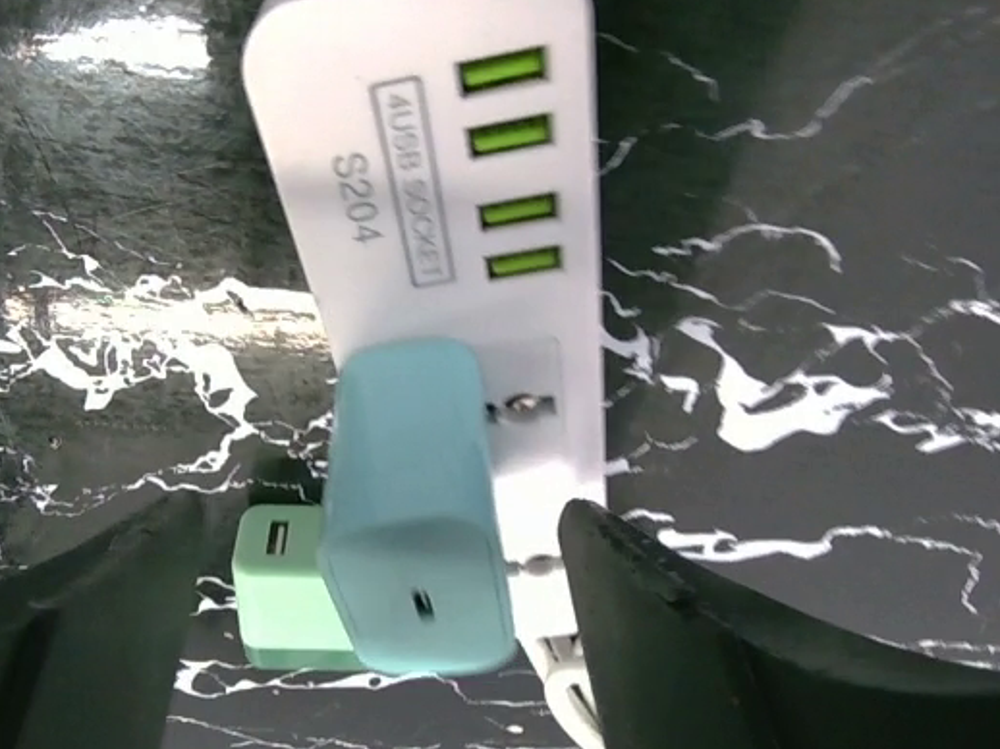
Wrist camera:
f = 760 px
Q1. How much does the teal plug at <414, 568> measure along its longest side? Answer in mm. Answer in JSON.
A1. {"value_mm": 57}

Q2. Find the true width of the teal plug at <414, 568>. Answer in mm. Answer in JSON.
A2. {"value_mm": 25}

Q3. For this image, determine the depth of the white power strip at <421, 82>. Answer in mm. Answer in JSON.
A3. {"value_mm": 106}

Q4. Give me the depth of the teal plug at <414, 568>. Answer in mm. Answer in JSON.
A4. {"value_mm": 114}

